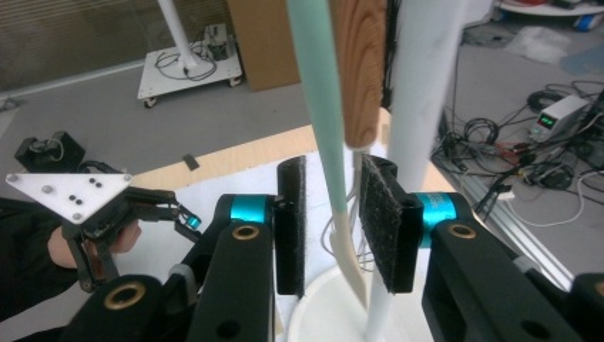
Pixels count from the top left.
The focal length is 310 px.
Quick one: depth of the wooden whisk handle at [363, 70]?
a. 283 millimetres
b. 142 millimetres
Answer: b
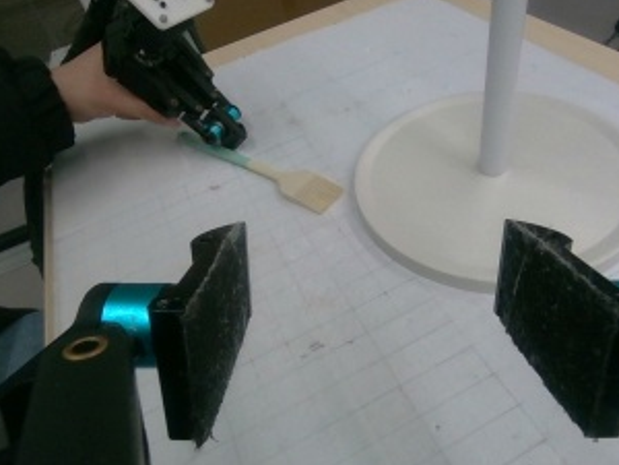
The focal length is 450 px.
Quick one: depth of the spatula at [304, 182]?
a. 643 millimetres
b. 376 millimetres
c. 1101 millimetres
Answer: b
